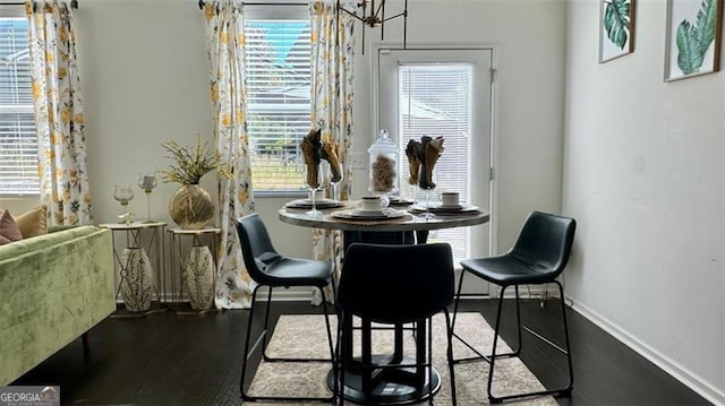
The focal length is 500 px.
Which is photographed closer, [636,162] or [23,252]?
[23,252]

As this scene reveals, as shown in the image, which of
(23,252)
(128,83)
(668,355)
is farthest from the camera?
(128,83)

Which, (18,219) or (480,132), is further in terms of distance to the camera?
(480,132)

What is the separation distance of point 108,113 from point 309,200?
224cm

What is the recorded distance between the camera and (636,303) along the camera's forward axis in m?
3.00

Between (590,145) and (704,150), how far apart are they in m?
1.22

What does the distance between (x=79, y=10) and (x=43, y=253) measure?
95.1 inches

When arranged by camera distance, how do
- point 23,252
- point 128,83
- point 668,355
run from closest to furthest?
1. point 23,252
2. point 668,355
3. point 128,83

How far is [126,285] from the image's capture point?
3.73 meters

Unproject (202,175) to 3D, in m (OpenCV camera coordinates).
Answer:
(-1.22, -0.21, 3.81)

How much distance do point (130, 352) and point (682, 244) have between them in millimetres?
3137

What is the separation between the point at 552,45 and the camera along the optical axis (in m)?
4.00

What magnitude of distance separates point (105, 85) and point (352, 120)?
196 cm

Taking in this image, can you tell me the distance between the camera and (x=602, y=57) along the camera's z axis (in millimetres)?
3396

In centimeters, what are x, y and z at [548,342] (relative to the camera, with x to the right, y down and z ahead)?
(106, 80, 287)

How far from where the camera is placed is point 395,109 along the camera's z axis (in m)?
4.00

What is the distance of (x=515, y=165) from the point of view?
4.07 metres

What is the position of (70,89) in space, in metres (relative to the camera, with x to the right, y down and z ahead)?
(-2.22, -0.86, 3.82)

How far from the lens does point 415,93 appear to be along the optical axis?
13.1 feet

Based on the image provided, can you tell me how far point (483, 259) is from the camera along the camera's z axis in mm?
2723

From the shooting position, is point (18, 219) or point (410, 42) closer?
point (18, 219)

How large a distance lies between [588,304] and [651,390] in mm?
1172

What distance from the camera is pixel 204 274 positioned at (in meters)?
3.79
